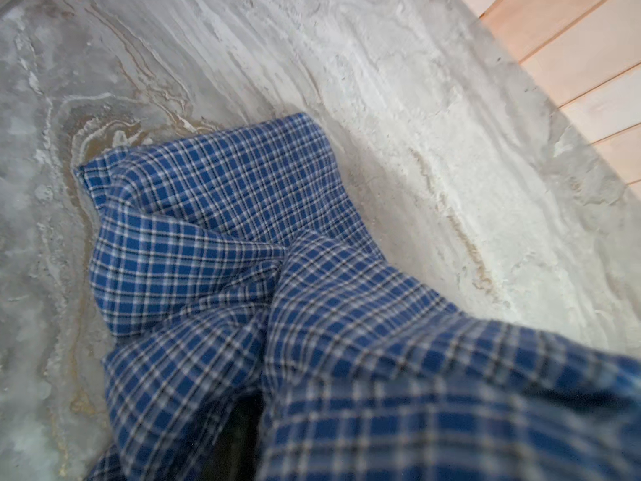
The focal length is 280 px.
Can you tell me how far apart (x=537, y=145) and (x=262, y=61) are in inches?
10.83

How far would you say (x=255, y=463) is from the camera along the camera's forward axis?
0.213 ft

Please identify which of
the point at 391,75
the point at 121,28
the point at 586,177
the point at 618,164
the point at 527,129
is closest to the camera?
the point at 121,28

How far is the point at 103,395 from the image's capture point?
10.3 centimetres

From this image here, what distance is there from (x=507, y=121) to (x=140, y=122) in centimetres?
30.4

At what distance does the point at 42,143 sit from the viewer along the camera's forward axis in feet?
0.361

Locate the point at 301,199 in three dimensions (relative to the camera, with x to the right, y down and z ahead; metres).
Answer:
(-0.011, -0.021, 0.156)

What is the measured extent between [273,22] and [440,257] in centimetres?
18.3

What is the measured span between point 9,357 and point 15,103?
99mm

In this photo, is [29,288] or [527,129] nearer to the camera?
[29,288]

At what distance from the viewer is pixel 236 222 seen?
5.15 inches

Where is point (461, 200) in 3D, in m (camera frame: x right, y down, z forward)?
(0.106, -0.028, 0.234)

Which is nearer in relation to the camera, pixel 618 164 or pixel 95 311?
pixel 95 311

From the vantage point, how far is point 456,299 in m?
0.209

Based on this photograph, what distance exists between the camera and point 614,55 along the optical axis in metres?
0.317

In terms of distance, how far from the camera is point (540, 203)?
0.285 m

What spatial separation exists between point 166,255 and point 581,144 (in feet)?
1.405

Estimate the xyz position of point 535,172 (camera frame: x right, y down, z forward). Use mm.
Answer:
(197, -58, 292)

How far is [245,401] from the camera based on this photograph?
0.257ft

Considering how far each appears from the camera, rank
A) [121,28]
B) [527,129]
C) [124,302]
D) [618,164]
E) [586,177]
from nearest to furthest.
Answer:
[124,302] < [121,28] < [527,129] < [586,177] < [618,164]

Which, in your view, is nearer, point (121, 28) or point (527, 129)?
point (121, 28)

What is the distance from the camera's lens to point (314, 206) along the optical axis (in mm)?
160

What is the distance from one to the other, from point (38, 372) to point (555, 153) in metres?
0.427
